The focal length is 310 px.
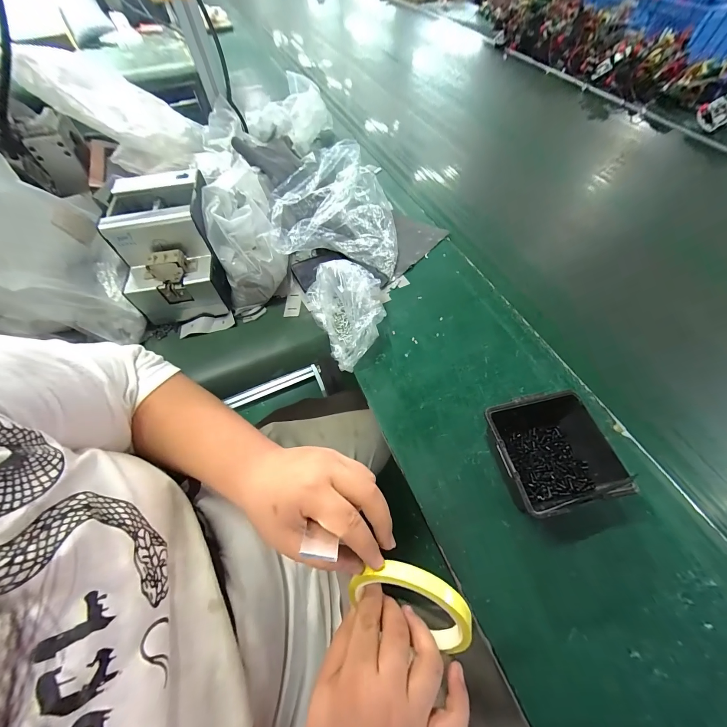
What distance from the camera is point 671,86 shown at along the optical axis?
885 mm

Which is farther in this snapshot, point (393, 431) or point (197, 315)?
point (197, 315)

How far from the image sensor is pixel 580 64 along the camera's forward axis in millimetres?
1071

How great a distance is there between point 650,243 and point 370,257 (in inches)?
42.05

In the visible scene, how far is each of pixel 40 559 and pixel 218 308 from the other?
15.57 inches

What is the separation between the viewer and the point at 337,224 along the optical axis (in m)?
0.555

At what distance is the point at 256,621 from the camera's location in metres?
0.279

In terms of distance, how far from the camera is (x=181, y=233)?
1.469 feet

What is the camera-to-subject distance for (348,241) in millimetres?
559

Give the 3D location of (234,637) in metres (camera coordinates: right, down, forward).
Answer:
(-0.105, 0.221, 0.249)

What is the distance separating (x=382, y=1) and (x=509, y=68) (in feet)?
3.868

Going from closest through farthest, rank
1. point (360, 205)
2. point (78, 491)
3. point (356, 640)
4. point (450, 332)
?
point (78, 491)
point (356, 640)
point (450, 332)
point (360, 205)

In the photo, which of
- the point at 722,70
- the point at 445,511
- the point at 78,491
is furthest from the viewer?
the point at 722,70

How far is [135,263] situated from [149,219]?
0.081 m

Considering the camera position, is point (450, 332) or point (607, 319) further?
point (607, 319)

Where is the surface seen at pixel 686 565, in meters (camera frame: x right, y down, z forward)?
(0.343, 0.215, 0.328)

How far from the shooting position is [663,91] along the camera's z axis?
89.6cm

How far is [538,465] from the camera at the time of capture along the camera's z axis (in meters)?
0.372

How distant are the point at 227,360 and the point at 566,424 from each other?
487 mm

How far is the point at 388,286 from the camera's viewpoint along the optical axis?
546mm

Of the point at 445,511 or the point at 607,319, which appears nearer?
the point at 445,511

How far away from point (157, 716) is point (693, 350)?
0.944m

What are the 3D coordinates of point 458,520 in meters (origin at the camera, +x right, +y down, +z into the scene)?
(0.109, 0.181, 0.355)
